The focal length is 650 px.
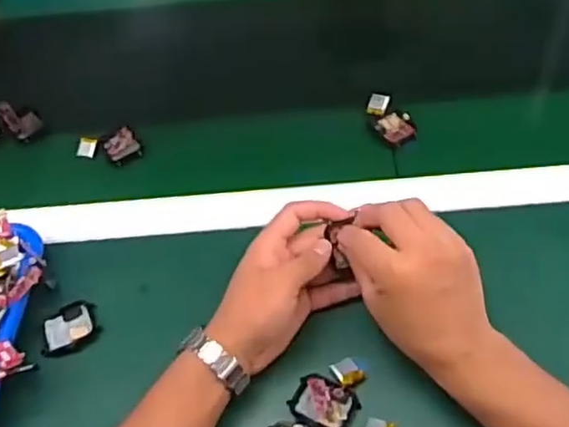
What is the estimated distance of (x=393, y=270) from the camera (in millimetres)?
419

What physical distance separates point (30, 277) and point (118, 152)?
15.7 centimetres

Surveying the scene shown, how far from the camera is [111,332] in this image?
1.808ft

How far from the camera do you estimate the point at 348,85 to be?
4.484 feet

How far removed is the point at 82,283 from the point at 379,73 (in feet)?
3.10

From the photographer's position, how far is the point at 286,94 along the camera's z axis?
0.94 m

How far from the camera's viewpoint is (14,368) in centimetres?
49.1

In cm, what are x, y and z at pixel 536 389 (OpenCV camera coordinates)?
(15.9, 11.0, 40.2)

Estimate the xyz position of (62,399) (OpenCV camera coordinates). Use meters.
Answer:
(-0.174, 0.146, 0.527)

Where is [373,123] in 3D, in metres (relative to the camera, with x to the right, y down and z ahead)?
(0.089, -0.090, 0.638)

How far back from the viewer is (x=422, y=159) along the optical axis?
1.38 metres

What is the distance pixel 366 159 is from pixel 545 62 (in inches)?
28.04

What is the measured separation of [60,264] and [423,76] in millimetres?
955

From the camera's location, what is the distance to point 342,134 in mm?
639

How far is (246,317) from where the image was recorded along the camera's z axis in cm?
45.4

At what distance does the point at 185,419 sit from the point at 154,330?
0.14m

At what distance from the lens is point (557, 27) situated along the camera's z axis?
1.12m
